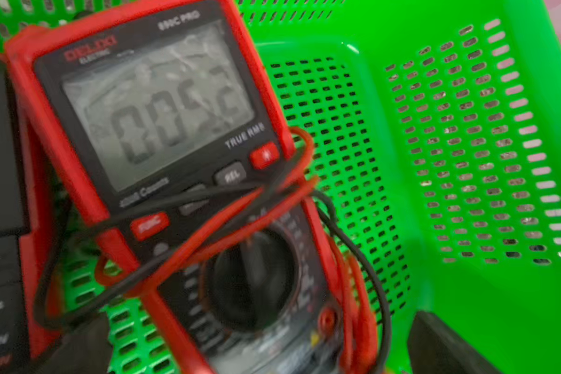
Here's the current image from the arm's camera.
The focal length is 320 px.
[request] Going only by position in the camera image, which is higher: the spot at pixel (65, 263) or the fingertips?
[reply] The spot at pixel (65, 263)
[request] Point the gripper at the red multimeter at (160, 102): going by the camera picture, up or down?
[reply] Up
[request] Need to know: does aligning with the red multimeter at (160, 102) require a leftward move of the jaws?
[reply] Yes
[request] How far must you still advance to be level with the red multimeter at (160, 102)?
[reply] Approximately 4.1 cm
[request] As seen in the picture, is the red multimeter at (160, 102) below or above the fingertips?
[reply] Above
